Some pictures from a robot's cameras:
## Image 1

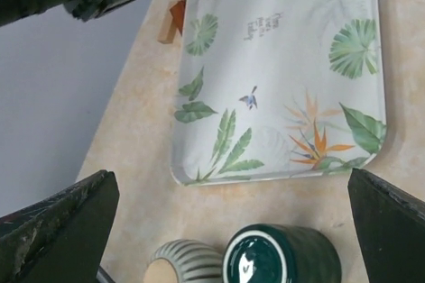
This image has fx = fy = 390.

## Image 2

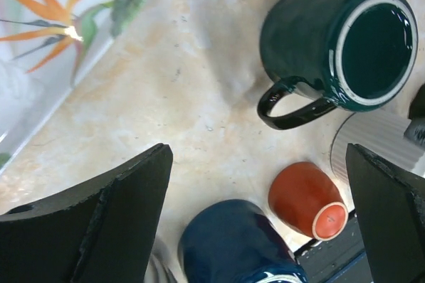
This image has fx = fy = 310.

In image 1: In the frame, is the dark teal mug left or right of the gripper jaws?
Right

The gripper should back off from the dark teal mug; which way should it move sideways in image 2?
Left

